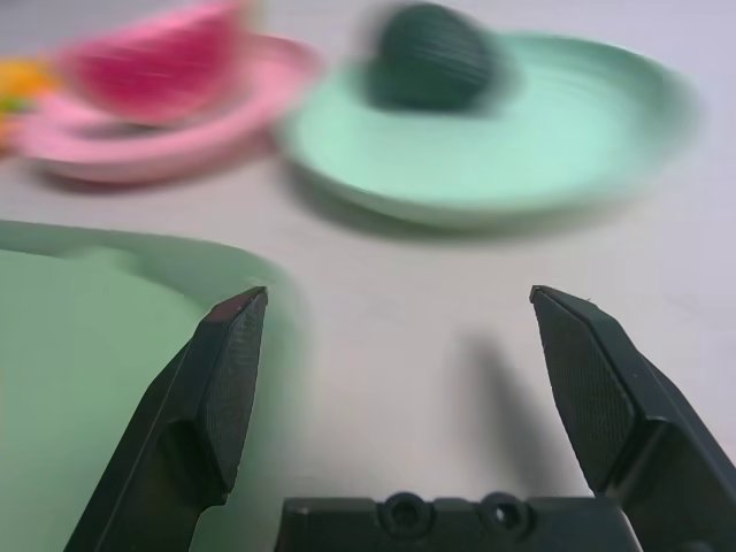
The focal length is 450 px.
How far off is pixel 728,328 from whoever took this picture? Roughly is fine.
16 centimetres
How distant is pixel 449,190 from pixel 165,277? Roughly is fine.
14 centimetres
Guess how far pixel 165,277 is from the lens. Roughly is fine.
20 centimetres
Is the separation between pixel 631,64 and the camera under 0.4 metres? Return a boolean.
true
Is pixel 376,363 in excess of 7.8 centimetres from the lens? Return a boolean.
true
